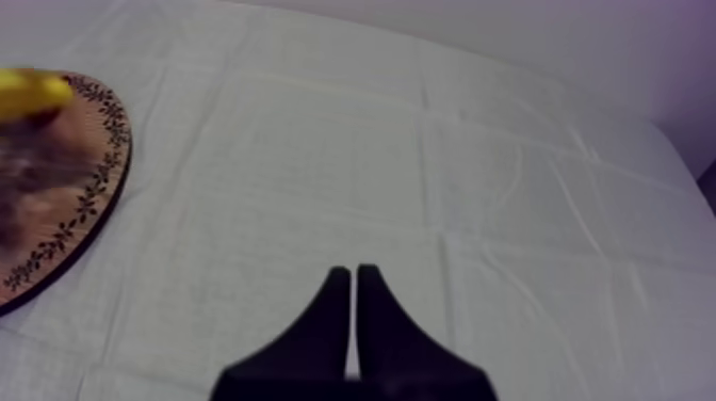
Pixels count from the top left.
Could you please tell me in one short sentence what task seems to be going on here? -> A gripper seems to be moving over a cloth-covered table, but the exact task isn't clear.
Are the camera and the board at 65,213 separated by more than 10 cm? Return a boolean. -> true
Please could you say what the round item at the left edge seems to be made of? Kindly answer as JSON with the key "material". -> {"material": "wood"}
What's the distance from my viewpoint to pixel 375,203? -> about 36.6 cm
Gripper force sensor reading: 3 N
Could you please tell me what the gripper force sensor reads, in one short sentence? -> The gripper force sensor reads 3 N.
How much farther off is pixel 94,17 than pixel 204,362? -> about 23.7 cm
Please verify whether the lens is less than 20 cm from pixel 216,34. Return a boolean. -> false
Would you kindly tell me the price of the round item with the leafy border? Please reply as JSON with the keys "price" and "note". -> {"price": null, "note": "The price can't be told from the photo."}
